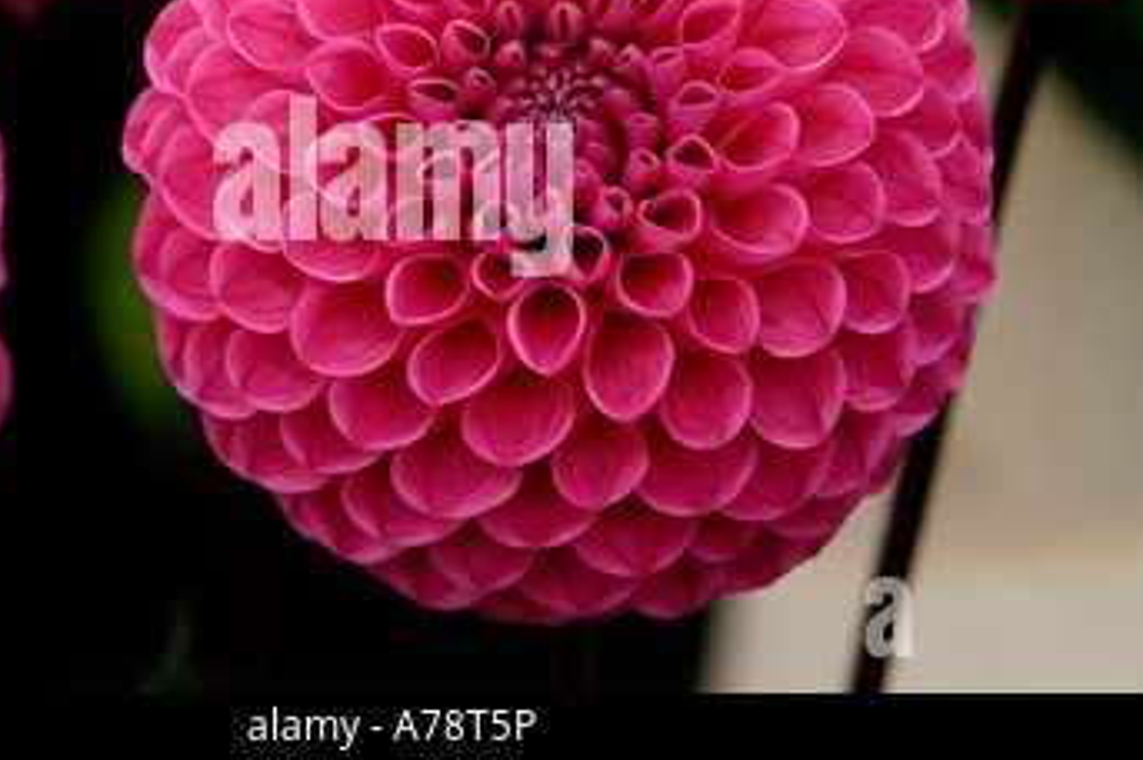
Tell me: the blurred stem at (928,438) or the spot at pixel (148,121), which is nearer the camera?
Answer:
The spot at pixel (148,121)
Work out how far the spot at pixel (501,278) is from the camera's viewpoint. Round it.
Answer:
30 centimeters
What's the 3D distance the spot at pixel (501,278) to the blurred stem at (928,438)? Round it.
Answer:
8 centimeters
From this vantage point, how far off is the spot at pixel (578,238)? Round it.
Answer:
31 centimeters
